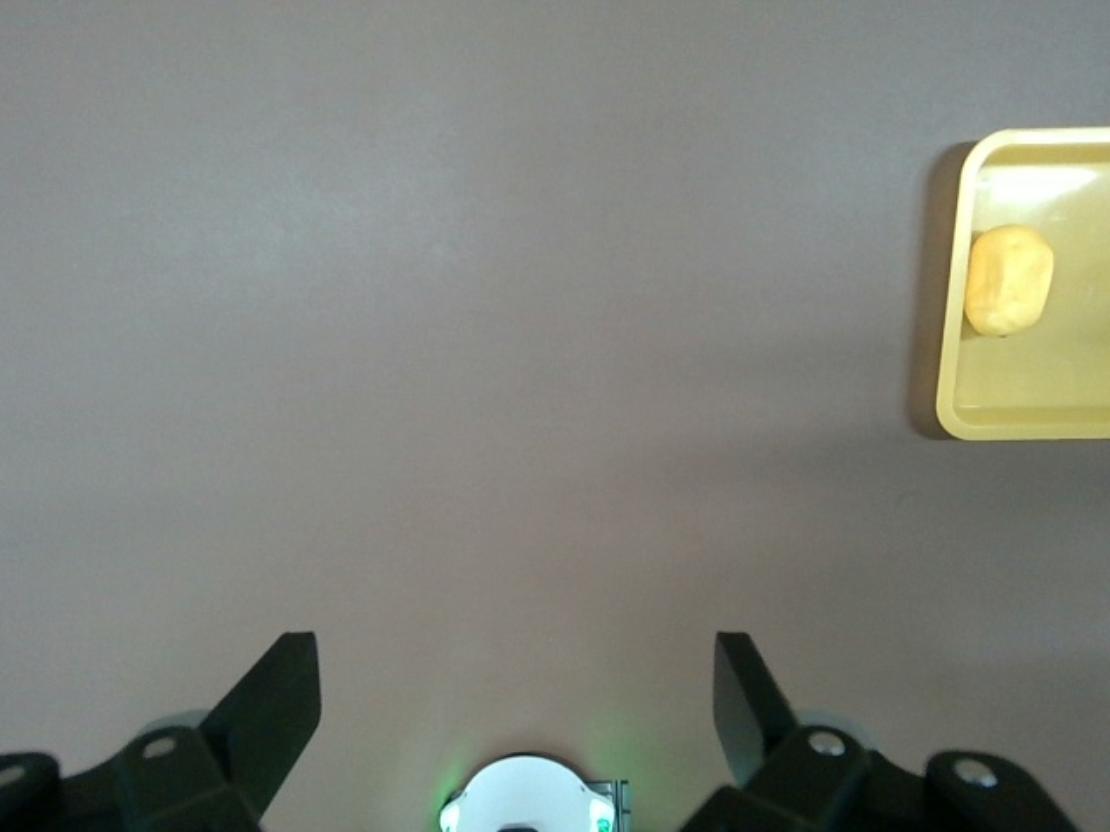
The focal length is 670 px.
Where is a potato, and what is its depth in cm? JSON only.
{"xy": [1006, 279], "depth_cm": 56.3}
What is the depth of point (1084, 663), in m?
0.67
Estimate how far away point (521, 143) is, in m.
0.58
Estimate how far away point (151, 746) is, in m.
0.10
